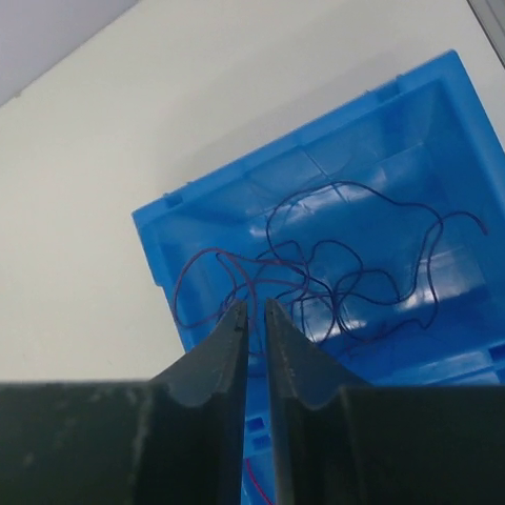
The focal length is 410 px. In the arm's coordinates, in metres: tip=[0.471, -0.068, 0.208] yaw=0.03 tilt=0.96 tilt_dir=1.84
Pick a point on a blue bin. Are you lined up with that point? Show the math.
Blue bin: pixel (495, 318)
Going straight down, the gripper lands at: (335, 289)
Error right in the image ≈ 0.103 m
Error up in the image ≈ -0.015 m
Image right, in the arm's axes = (cos(yaw), sin(yaw)) = (cos(0.03), sin(0.03)) = (1.000, 0.030)
Image up, in the arm's axes = (-sin(yaw), cos(yaw)) = (-0.030, 1.000)
Move = error right * image right + error up * image up = 0.103 * (1.000, 0.030) + (-0.015) * (-0.030, 1.000) = (0.103, -0.012) m
New position = tip + move = (0.471, -0.068) + (0.103, -0.012) = (0.574, -0.080) m
Length of the move = sqrt(0.103^2 + (-0.012)^2) = 0.104 m
Lined up (within 0.02 m)? 0.104 >= 0.02, so no
